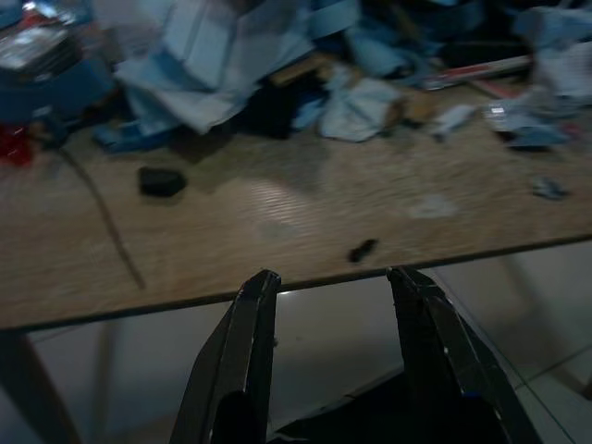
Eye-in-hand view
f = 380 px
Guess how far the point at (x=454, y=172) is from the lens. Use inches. Looks like 11.7 in.
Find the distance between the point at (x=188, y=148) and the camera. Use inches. It's 12.3 in away.
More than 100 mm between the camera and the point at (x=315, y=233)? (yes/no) yes
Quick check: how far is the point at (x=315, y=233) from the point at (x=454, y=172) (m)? That's roughly 0.126 m.
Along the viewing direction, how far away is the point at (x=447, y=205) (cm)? 27.4 cm, roughly.
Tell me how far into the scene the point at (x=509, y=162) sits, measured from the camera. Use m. Roughly 0.304 m.
